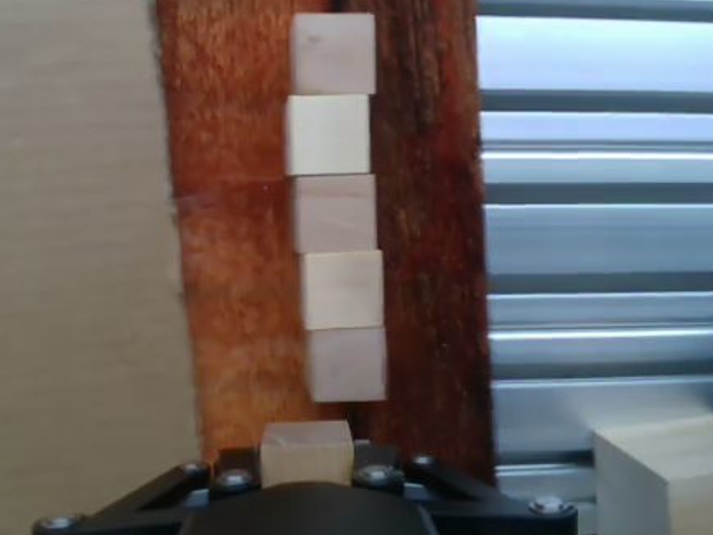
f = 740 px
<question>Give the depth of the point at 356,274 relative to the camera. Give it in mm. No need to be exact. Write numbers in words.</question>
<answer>Two hundred eighty-six millimetres.</answer>
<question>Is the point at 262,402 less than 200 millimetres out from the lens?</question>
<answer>No.</answer>
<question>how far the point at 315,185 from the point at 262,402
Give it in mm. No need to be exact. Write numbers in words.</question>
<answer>Ninety-eight millimetres.</answer>
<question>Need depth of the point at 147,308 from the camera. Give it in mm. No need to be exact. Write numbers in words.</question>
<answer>Two hundred ninety-seven millimetres.</answer>
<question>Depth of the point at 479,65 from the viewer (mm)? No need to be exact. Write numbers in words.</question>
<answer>Three hundred eighteen millimetres.</answer>
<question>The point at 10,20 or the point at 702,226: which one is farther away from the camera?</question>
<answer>The point at 702,226.</answer>
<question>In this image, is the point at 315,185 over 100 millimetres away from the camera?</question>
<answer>Yes.</answer>
